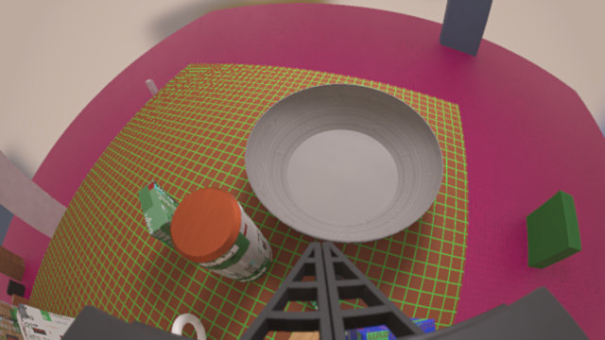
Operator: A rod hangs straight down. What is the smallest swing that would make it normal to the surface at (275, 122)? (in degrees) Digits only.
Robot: 62
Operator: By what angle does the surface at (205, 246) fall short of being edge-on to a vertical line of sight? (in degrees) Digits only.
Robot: 90
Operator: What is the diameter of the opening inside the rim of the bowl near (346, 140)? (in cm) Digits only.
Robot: 24.2
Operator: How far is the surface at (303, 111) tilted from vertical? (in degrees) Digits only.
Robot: 36
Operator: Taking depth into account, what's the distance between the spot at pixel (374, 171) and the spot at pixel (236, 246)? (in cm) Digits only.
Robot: 21.9
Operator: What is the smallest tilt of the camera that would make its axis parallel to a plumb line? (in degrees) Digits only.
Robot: 35
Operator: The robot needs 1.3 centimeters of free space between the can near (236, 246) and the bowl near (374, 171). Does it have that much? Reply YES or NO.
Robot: YES.
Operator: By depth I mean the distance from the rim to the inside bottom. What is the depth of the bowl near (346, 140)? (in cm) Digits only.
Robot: 6.2
